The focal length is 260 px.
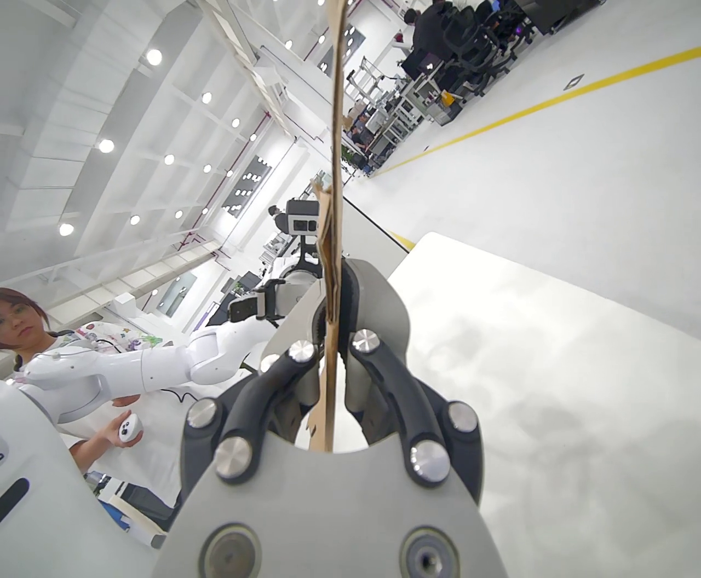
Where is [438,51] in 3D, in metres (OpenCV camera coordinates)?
(1.084, -2.572, 2.885)

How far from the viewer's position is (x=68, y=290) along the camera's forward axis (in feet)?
14.644

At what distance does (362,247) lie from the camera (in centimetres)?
161.5

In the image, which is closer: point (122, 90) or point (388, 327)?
point (388, 327)

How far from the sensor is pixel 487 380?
308 mm

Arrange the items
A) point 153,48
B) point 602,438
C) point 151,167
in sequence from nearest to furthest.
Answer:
point 602,438 → point 153,48 → point 151,167

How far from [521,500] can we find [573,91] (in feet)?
7.613

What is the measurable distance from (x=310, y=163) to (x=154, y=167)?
3.304m

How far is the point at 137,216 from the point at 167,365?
6.348 metres

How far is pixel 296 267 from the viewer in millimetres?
375

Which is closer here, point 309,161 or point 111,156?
point 111,156

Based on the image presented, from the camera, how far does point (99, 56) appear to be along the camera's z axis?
333.3 centimetres

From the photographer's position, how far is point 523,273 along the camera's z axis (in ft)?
1.171

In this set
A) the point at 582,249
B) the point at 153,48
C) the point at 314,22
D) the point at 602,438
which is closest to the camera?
the point at 602,438

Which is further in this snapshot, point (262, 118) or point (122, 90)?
point (262, 118)

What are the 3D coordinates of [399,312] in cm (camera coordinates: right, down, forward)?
(2.0, 1.5, 9.7)

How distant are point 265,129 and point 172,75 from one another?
259.0cm

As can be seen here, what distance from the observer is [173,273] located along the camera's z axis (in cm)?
598.5

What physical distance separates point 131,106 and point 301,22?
13.647 feet

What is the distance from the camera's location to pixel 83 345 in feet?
2.278

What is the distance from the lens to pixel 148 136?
14.829 ft

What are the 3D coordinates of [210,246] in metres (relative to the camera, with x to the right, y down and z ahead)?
(-3.493, -0.695, 6.687)

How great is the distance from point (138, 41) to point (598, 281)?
6143mm
